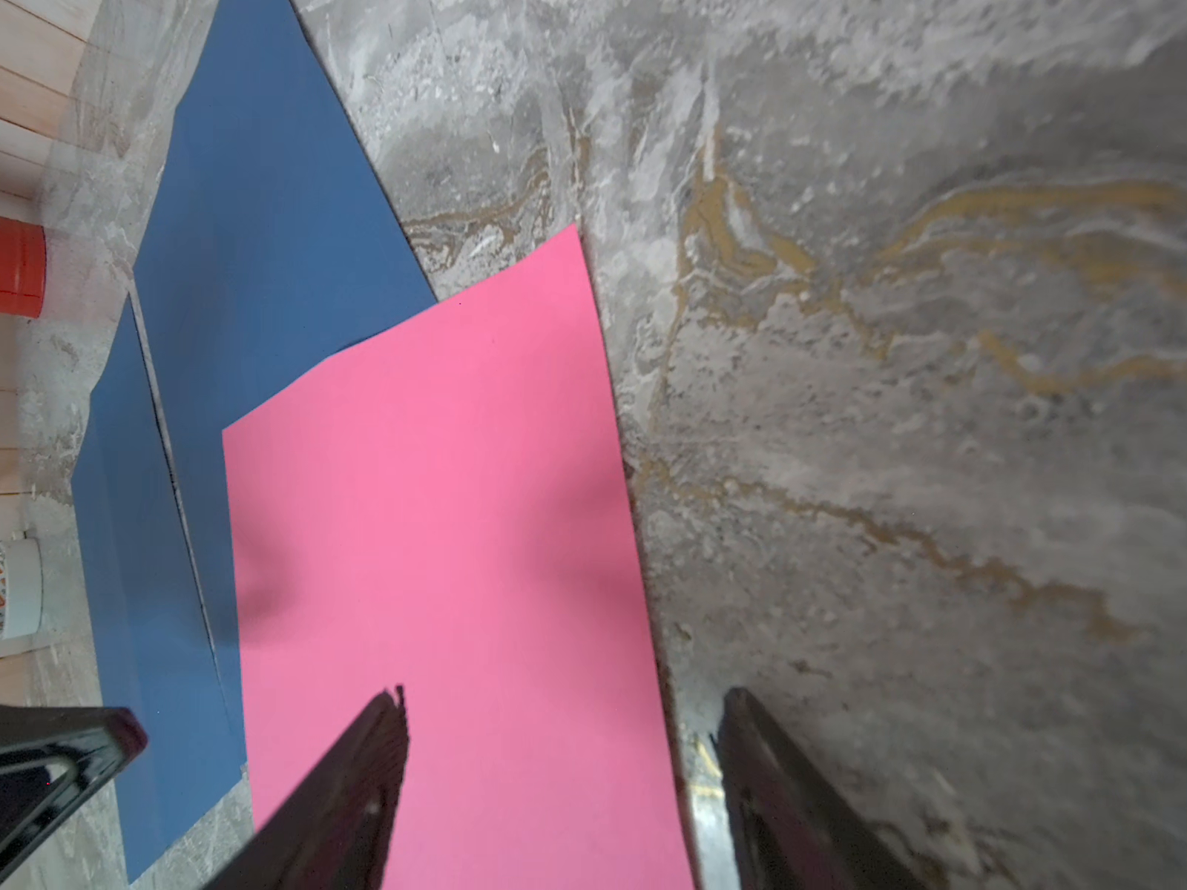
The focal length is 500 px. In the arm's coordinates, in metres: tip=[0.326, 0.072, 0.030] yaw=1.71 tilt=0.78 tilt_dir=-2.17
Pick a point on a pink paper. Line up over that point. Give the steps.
Pink paper: at (437, 548)
Going straight down, the gripper lands at: (628, 681)
Gap right in the image: about -0.065 m
Gap up in the image: about 0.021 m
Image right, in the arm's axes = (cos(yaw), sin(yaw)) = (cos(1.71), sin(1.71)) = (-0.139, 0.990)
Image up, in the arm's axes = (-sin(yaw), cos(yaw)) = (-0.990, -0.139)
Move = gap right * image right + gap up * image up = -0.065 * (-0.139, 0.990) + 0.021 * (-0.990, -0.139) = (-0.012, -0.067) m
New position = tip + move = (0.326, 0.072) + (-0.012, -0.067) = (0.314, 0.005) m
Length of the move = sqrt((-0.012)^2 + (-0.067)^2) = 0.068 m
Lined up to begin with (within 0.02 m)? 0.068 >= 0.02, so no
